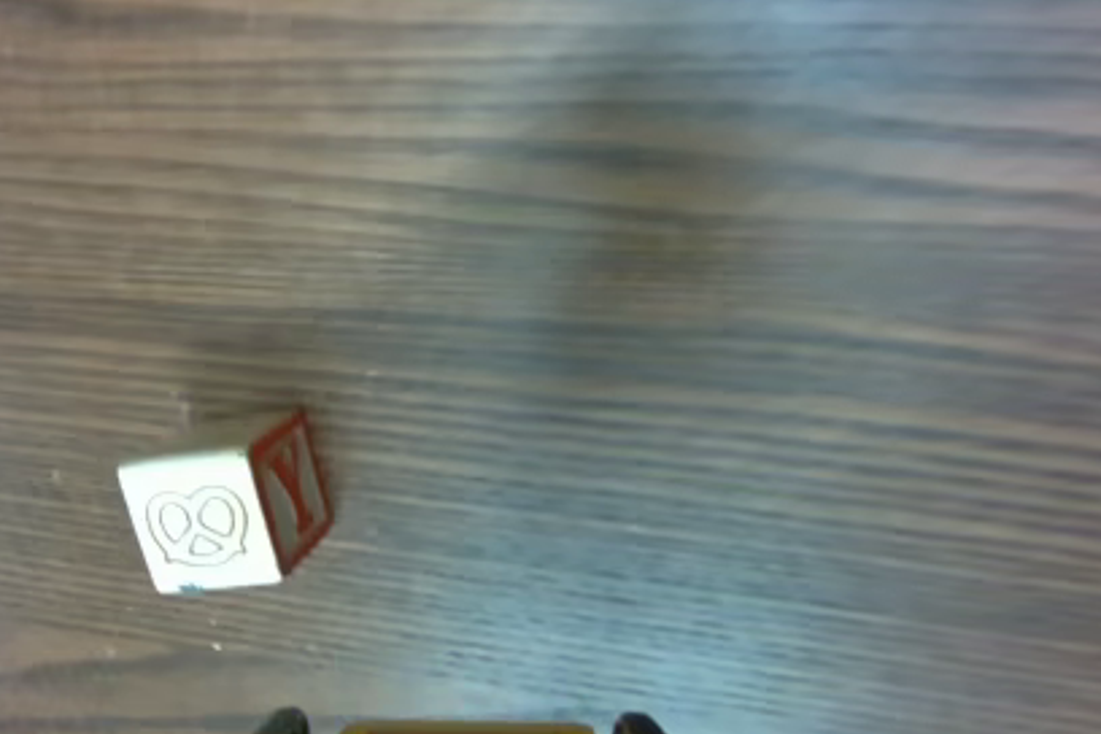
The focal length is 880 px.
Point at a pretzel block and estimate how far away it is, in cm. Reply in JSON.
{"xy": [228, 500], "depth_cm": 17.3}
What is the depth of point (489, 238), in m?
0.176
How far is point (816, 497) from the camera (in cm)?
17.7
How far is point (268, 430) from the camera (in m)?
0.182
